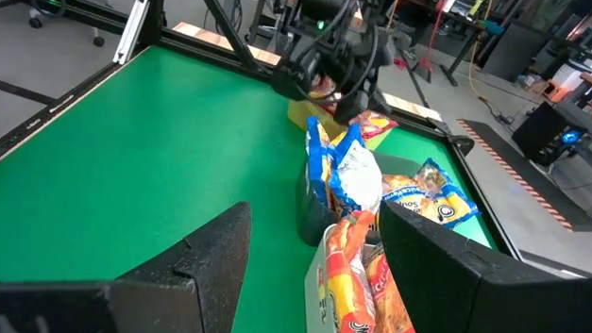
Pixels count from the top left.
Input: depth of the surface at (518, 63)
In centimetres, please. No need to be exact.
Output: I'd say 467 centimetres.
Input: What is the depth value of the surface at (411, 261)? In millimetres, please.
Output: I'd estimate 85 millimetres.
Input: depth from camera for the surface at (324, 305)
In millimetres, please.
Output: 270 millimetres from the camera.
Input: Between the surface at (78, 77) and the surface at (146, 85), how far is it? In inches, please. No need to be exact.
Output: I'd say 66 inches.
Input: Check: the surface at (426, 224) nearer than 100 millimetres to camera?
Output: Yes.
